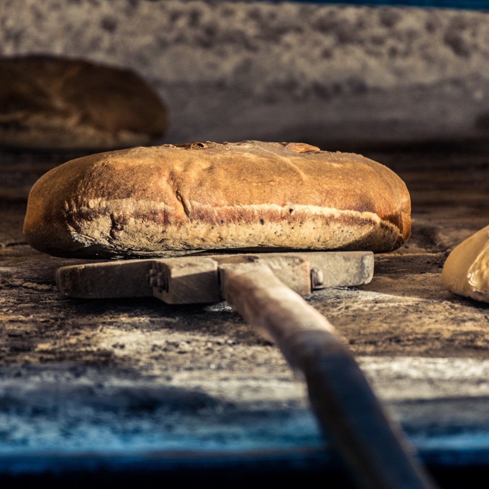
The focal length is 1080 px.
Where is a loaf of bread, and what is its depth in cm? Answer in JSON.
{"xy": [217, 202], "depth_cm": 92.4}
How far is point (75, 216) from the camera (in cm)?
92.6
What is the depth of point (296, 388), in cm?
70.8
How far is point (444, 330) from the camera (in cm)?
81.9
